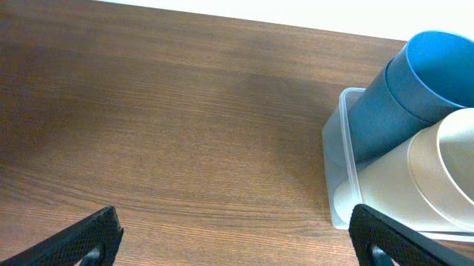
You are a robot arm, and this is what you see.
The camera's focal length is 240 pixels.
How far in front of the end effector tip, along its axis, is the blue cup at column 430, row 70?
19.0 centimetres.
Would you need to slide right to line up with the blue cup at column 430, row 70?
Yes.
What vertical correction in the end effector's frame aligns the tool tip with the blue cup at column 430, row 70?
Up 2.1 centimetres.
